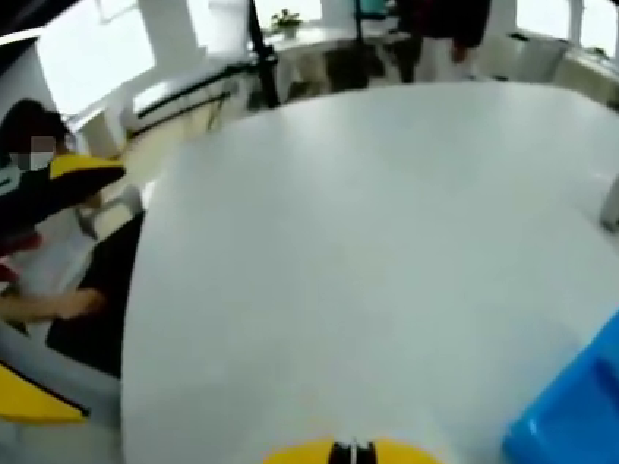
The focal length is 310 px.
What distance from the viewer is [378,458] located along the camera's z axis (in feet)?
0.235

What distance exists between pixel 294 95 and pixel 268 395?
7.443 feet

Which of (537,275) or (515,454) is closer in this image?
(515,454)

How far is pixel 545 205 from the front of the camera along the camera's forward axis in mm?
265

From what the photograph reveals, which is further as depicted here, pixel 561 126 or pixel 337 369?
pixel 561 126

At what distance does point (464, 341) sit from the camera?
0.584 feet

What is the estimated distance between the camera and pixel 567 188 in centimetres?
28.3

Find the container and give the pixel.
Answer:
[616, 458]

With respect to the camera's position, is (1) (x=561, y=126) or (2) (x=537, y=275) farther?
(1) (x=561, y=126)

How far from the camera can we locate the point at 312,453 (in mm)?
78

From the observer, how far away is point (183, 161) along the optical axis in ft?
1.652

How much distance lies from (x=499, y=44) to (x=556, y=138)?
141.75 inches

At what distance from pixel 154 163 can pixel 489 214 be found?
3227 millimetres

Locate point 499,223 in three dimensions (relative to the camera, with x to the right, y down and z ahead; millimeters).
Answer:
(179, -15, 256)

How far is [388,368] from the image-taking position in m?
0.177

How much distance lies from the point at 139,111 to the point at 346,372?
23.33 inches

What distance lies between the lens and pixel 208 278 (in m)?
0.271

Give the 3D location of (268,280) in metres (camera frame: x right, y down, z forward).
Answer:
(-0.034, 0.039, 0.254)
